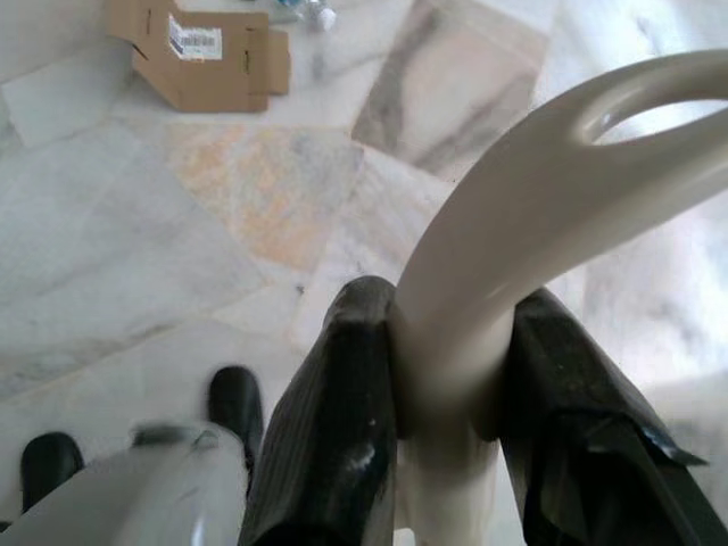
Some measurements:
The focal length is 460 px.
**Question:** Estimate the camera's range to the spot at (163, 373).
1. 0.638m 2. 1.224m 3. 0.332m
**Answer:** 1

**Question:** So how far away from us is the spot at (178, 362) in this picture?
1. 0.333m 2. 0.641m 3. 0.173m 4. 1.236m
**Answer:** 2

**Question:** Where along the depth axis is the spot at (552, 65), counting from the camera?
1. 0.522m 2. 0.793m
**Answer:** 2

